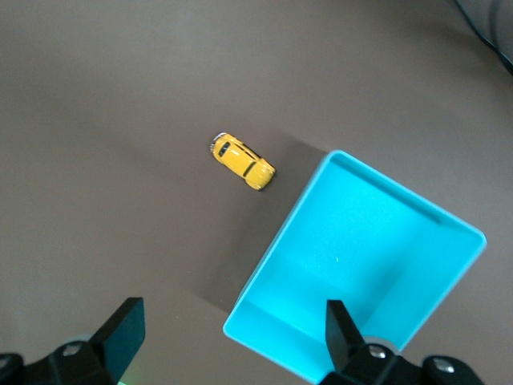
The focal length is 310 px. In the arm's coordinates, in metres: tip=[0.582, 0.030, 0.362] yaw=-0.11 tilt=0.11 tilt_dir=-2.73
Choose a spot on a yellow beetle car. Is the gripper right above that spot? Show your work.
Yellow beetle car: at (228, 150)
Spot straight below the gripper: (270, 192)
Offset right in the picture ≈ -0.063 m
Offset up in the picture ≈ 0.071 m
Picture right, in the arm's axes = (cos(yaw), sin(yaw)) = (cos(-0.11), sin(-0.11)) = (0.994, -0.110)
Picture up, in the arm's axes = (-sin(yaw), cos(yaw)) = (0.110, 0.994)
Move = offset right × picture right + offset up × picture up = -0.063 × (0.994, -0.110) + 0.071 × (0.110, 0.994) = (-0.055, 0.078) m
New position = tip + move = (0.582, 0.030) + (-0.055, 0.078) = (0.527, 0.108) m
Distance to move = √((-0.055)² + 0.078²) = 0.095 m
Lined up (within 0.02 m)? 0.095 ≥ 0.02, so no
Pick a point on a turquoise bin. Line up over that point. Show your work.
Turquoise bin: at (361, 241)
Spot straight below the gripper: (270, 192)
Offset right in the picture ≈ 0.153 m
Offset up in the picture ≈ -0.081 m
Picture right, in the arm's axes = (cos(yaw), sin(yaw)) = (cos(-0.11), sin(-0.11)) = (0.994, -0.110)
Picture up, in the arm's axes = (-sin(yaw), cos(yaw)) = (0.110, 0.994)
Move = offset right × picture right + offset up × picture up = 0.153 × (0.994, -0.110) + (-0.081) × (0.110, 0.994) = (0.143, -0.097) m
New position = tip + move = (0.582, 0.030) + (0.143, -0.097) = (0.725, -0.067) m
Distance to move = √(0.143² + (-0.097)²) = 0.173 m
Lined up before moving (within 0.02 m)? 0.173 ≥ 0.02, so no
